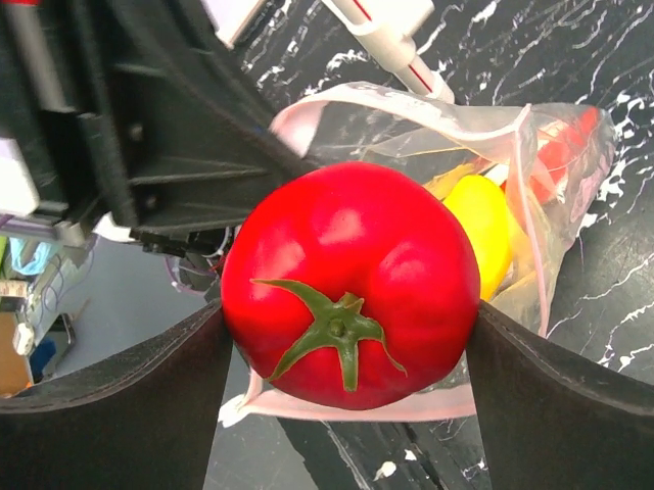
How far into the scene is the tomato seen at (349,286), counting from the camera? 116mm
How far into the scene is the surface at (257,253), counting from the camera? 121mm
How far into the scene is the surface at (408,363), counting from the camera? 122mm
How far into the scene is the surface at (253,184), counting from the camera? 173mm
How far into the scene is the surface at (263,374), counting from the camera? 131mm
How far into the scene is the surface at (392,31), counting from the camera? 338mm
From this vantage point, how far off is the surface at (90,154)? 159mm
